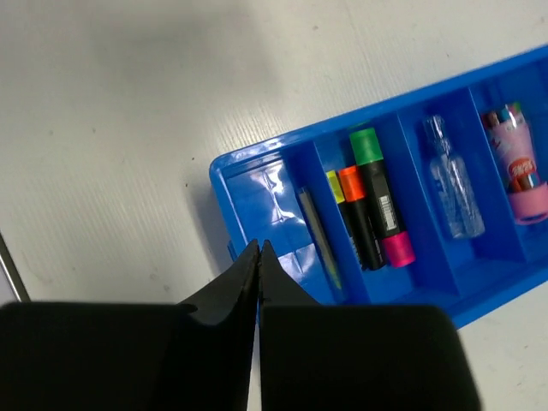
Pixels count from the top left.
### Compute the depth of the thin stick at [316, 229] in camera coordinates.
329 mm

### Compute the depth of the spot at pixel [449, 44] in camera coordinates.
379 mm

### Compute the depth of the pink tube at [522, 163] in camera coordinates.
341 mm

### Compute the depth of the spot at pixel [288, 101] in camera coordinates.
338 mm

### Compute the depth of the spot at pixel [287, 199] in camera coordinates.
333 mm

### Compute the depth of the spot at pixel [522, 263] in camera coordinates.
322 mm

